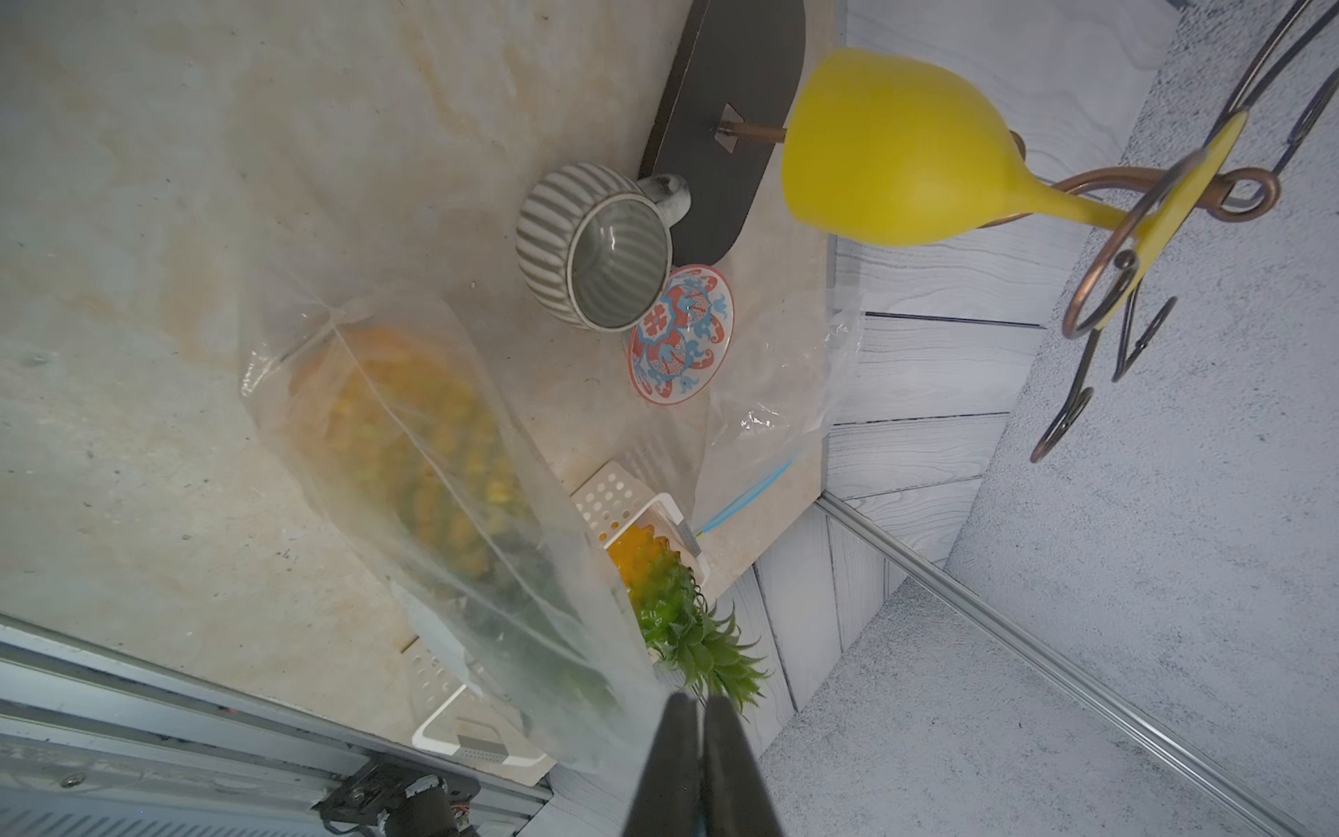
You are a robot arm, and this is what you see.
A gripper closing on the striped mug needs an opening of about 4.2 in.
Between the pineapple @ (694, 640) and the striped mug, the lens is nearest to the striped mug.
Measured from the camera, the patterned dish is 17.3 in away.
